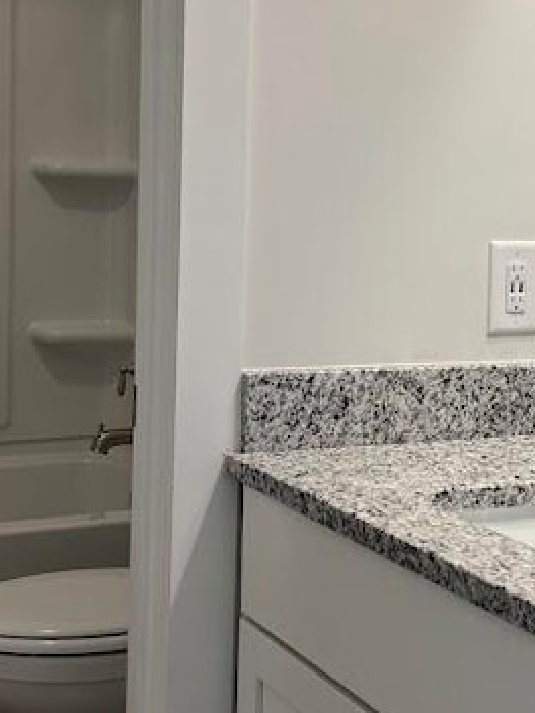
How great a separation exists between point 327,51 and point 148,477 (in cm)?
57

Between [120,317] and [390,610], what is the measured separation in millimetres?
2352

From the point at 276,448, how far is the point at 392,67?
0.50 meters

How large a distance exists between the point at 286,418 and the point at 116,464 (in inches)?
73.0

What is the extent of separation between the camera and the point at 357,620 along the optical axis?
1.38 m

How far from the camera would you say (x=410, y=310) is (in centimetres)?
171

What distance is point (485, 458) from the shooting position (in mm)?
1636

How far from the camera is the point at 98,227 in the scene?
3.57 meters

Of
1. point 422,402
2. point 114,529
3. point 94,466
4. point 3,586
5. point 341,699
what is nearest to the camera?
point 341,699

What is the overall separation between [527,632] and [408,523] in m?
0.24

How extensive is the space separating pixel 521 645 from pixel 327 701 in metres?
0.38

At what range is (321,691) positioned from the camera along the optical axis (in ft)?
4.78

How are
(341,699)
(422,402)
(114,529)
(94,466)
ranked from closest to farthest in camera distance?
(341,699) < (422,402) < (114,529) < (94,466)

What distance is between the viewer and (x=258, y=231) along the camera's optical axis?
63.1 inches

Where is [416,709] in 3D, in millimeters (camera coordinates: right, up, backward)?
(141, -333, -1281)

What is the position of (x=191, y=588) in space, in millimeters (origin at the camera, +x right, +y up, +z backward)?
(-91, -279, -1633)

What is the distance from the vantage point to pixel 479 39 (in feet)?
5.62

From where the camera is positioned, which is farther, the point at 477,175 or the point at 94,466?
the point at 94,466

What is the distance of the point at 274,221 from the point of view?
63.5 inches

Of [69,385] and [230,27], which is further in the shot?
[69,385]

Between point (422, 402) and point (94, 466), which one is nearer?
point (422, 402)

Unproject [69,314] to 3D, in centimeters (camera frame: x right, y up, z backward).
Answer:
(-53, 11, -356)

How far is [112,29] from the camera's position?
11.5ft
